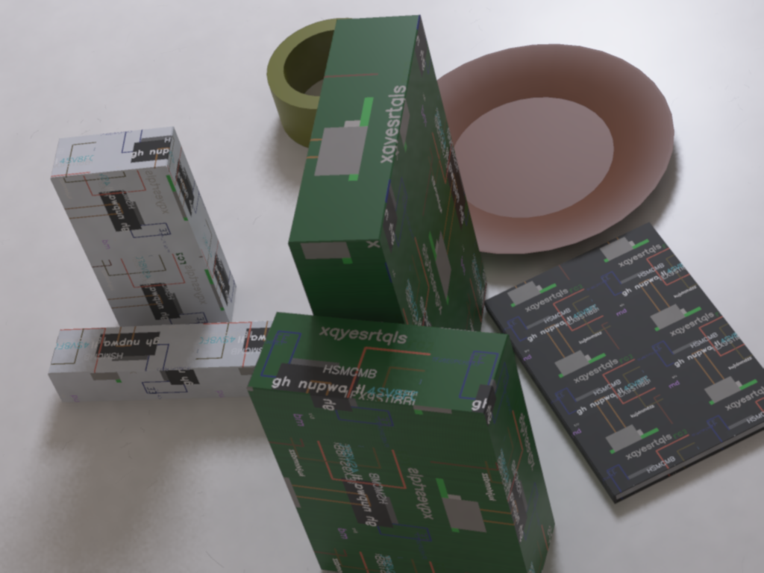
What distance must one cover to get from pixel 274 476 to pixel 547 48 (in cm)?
43.2

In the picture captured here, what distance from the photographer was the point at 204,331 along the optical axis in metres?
1.466

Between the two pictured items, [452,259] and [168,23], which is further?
[168,23]

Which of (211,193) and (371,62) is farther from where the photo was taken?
(211,193)

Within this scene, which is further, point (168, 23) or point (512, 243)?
point (168, 23)

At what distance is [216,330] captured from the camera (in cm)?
146.5

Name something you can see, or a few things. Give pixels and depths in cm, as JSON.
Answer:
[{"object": "plate", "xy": [553, 143], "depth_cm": 156.2}]

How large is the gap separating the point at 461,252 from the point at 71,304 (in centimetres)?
33.7

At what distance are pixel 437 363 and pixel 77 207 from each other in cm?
35.4

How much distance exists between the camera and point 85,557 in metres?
1.401

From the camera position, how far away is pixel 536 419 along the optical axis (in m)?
1.400

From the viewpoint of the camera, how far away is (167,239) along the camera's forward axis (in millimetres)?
1439

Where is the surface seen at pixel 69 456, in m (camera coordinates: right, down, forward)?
(-0.226, 0.123, 1.462)

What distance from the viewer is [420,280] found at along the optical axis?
4.173 feet

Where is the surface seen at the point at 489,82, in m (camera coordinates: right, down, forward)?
(0.085, -0.162, 1.610)

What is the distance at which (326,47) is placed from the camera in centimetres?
164.6

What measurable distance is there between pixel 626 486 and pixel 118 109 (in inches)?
23.38

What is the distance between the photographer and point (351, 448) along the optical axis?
1224mm
